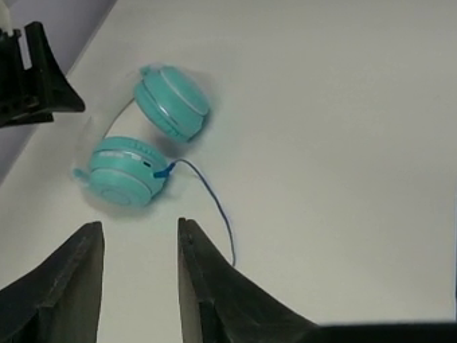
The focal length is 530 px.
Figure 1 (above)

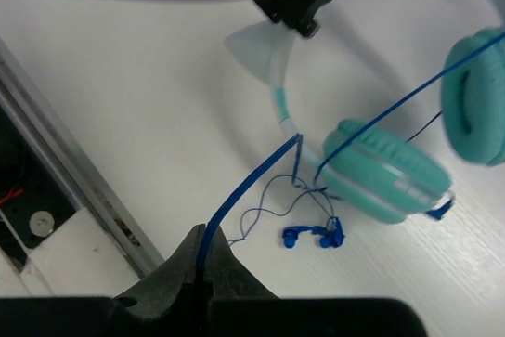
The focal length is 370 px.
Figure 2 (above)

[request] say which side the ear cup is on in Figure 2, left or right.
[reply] right
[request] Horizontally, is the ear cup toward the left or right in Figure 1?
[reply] left
